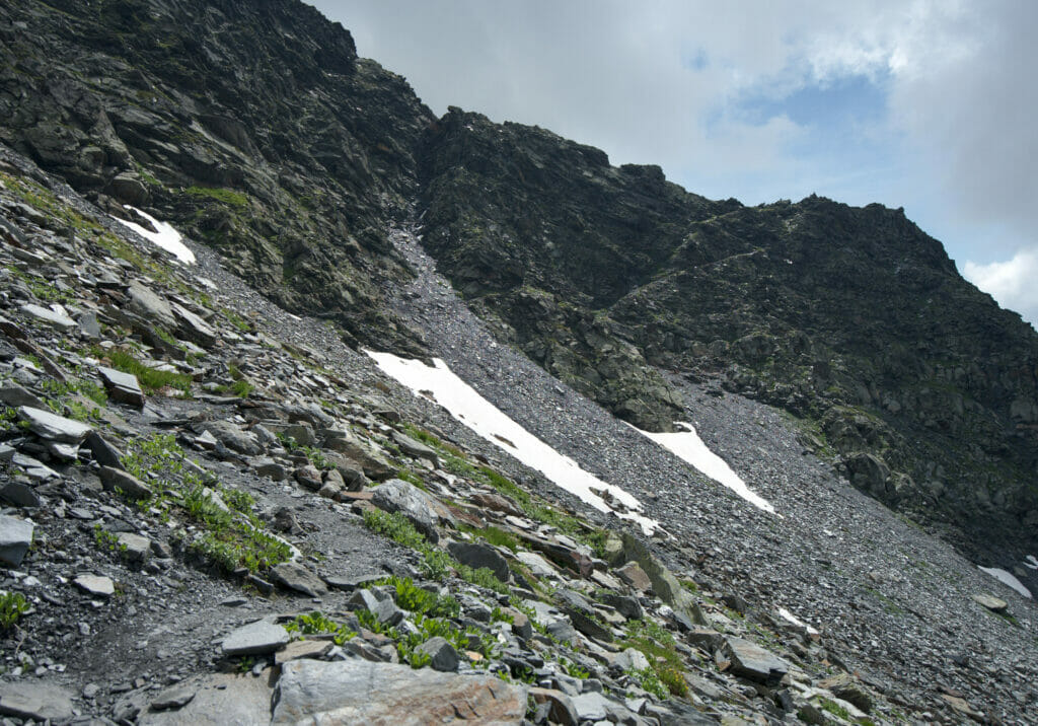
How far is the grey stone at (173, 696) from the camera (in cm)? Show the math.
Opposite edges: (150, 708), (196, 689)
Actual size ≈ 45.0 cm
Apparent size = √((196 − 150)² + (708 − 689)²) = 50 px
Focal length ≈ 510 px
Depth = focal length × actual size ÷ apparent size = 510 × 45.0 ÷ 50 = 459.0 cm
